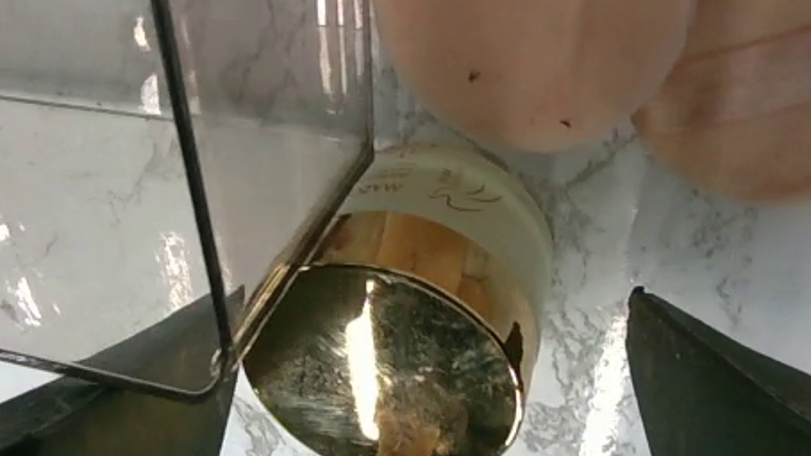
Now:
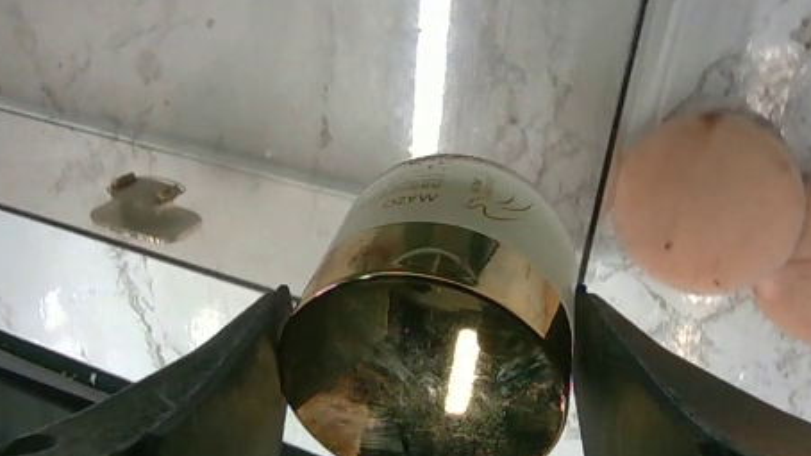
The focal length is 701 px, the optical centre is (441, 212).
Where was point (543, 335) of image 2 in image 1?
moved
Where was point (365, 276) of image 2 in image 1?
moved
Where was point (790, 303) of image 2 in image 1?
[697, 136]
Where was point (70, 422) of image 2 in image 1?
on the gripper
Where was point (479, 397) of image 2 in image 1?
moved
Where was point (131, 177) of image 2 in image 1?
out of view
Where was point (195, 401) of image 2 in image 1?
on the gripper
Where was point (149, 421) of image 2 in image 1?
on the gripper
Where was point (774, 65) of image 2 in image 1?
out of view
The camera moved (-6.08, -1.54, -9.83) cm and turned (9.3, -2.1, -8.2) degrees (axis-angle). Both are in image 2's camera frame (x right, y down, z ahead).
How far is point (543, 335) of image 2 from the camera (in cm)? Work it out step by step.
In image 1: it moved, so can't triangulate
Depth ~ 12.0 cm
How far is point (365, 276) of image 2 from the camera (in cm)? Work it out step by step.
In image 1: it moved, so can't triangulate
Depth ~ 12.0 cm
